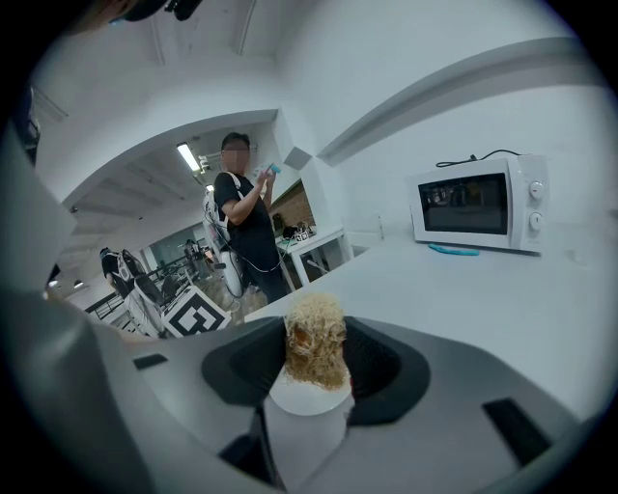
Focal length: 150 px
direct distance the scrubber seen at <314, 339>–point <361, 265> (mm)	429
camera range to point <361, 265> (mm)	491
closer to camera (point <376, 153> vs point <390, 122>)	point <390, 122>
the scrubber seen at <314, 339> z-depth (mm)	95
distance from camera to point <338, 249> (mm)	1597
camera-to-point <334, 191> distance (mm)	1418
d(point <376, 153>, point <338, 249>) (mm)	1002
